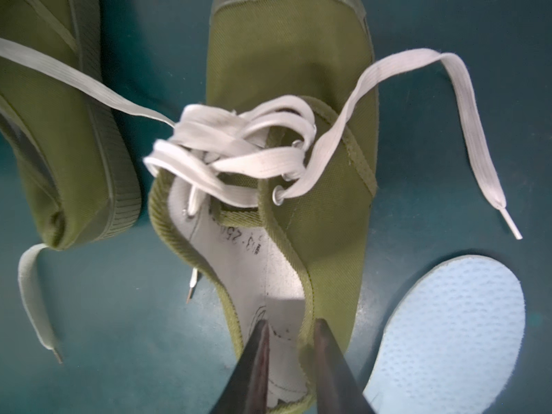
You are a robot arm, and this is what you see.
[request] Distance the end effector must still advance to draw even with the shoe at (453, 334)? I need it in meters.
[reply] 0.049
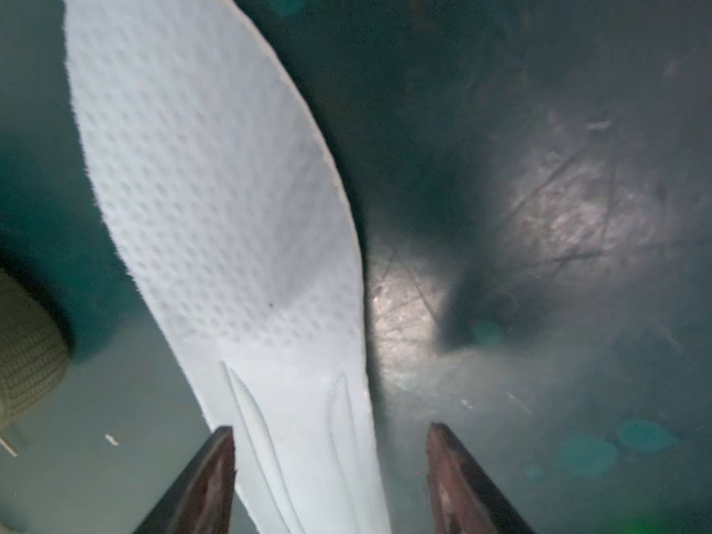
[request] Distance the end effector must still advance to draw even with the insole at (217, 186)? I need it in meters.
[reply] 0.042
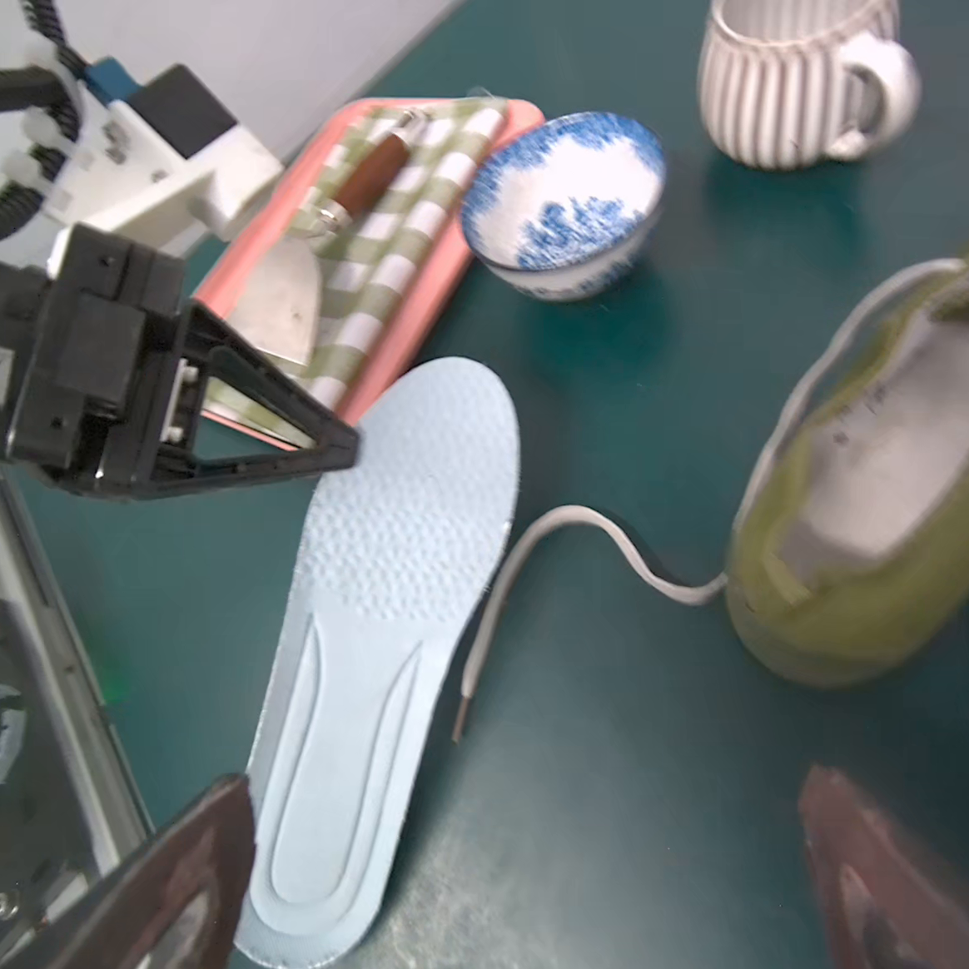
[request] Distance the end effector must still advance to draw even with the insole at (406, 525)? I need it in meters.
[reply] 0.158
